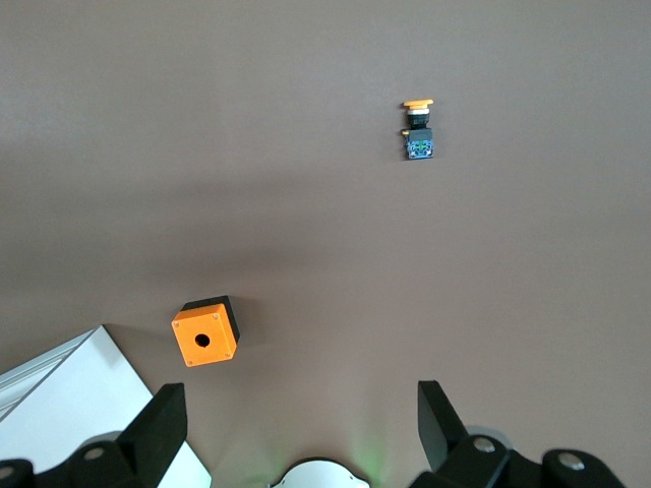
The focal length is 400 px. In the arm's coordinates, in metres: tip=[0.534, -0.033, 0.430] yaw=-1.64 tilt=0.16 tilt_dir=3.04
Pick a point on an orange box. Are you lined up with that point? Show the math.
Orange box: at (204, 325)
Spot straight below the gripper: (319, 206)
Gap right in the picture: about -0.166 m
Gap up in the picture: about -0.163 m
Picture right, in the arm's axes = (cos(yaw), sin(yaw)) = (cos(-1.64), sin(-1.64)) = (-0.069, -0.998)
Picture up, in the arm's axes = (-sin(yaw), cos(yaw)) = (0.998, -0.069)
Move = gap right * picture right + gap up * picture up = -0.166 * (-0.069, -0.998) + (-0.163) * (0.998, -0.069) = (-0.151, 0.177) m
New position = tip + move = (0.534, -0.033) + (-0.151, 0.177) = (0.383, 0.144) m
Length of the move = sqrt((-0.151)^2 + 0.177^2) = 0.233 m
Lined up (within 0.02 m)? 0.233 >= 0.02, so no
